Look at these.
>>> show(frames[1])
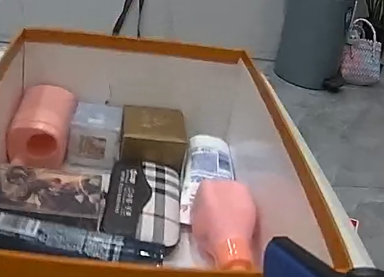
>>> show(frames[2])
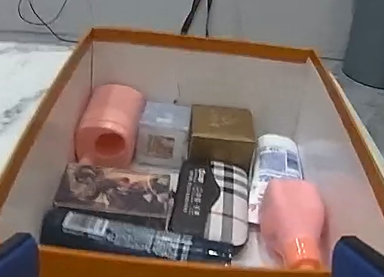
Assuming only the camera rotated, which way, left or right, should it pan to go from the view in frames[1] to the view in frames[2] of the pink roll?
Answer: left
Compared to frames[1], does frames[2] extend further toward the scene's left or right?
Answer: left
